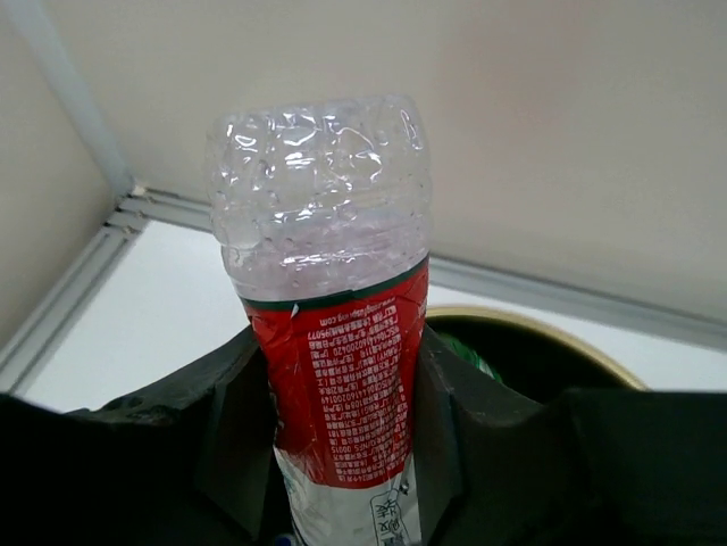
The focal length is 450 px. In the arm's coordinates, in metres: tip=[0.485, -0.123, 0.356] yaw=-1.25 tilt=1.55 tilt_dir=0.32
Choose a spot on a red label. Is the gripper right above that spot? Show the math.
Red label: pixel (343, 387)
Spot straight below the gripper: (345, 327)
Offset right in the picture ≈ 0.000 m
Offset up in the picture ≈ -0.031 m
Picture right, in the arm's axes = (cos(yaw), sin(yaw)) = (cos(-1.25), sin(-1.25)) = (0.315, -0.949)
Picture up, in the arm's axes = (-sin(yaw), cos(yaw)) = (0.949, 0.315)
Move = offset right × picture right + offset up × picture up = 0.000 × (0.315, -0.949) + (-0.031) × (0.949, 0.315) = (-0.029, -0.010) m
Goal = tip + move = (0.485, -0.123) + (-0.029, -0.010) = (0.456, -0.133) m
Distance to move = √((-0.029)² + (-0.010)²) = 0.031 m
Lined up (within 0.02 m)? 0.031 ≥ 0.02, so no
